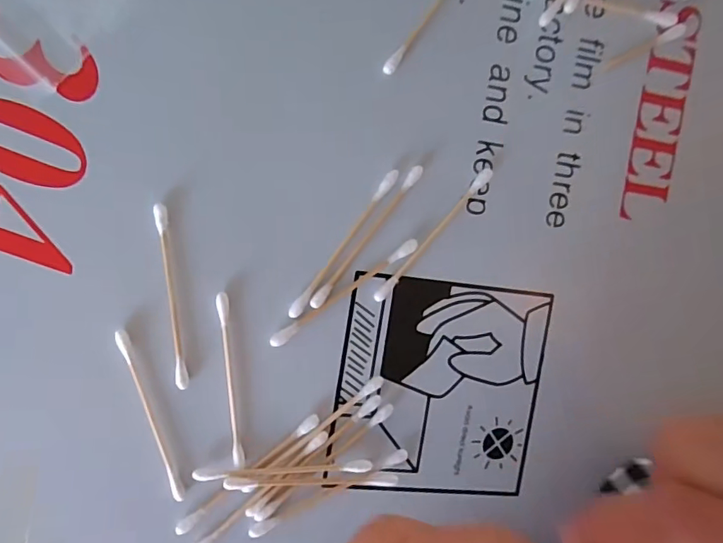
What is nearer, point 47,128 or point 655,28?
point 47,128

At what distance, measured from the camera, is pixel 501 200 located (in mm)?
214

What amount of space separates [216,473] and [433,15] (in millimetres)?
203

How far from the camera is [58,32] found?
0.575 ft

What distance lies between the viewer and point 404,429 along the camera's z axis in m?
0.212

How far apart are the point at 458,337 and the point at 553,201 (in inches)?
2.84

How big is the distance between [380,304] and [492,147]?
0.082m

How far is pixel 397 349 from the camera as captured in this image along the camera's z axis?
209 mm

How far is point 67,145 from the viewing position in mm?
179

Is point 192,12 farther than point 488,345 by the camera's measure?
No

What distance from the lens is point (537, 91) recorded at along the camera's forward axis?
0.214 meters

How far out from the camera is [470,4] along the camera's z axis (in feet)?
0.677

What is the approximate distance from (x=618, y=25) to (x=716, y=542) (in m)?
0.199

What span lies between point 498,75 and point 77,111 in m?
0.168

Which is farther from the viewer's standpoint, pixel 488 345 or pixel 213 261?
pixel 488 345

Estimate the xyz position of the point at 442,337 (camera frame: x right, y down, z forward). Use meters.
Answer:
(0.035, 0.029, 0.212)

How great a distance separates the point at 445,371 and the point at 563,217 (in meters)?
0.085

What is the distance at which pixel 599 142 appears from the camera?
0.725ft

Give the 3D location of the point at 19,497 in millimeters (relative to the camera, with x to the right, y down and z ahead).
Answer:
(-134, 89, 185)

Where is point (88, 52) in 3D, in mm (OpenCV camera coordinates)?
(-101, -81, 178)

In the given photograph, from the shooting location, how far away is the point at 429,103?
204 mm
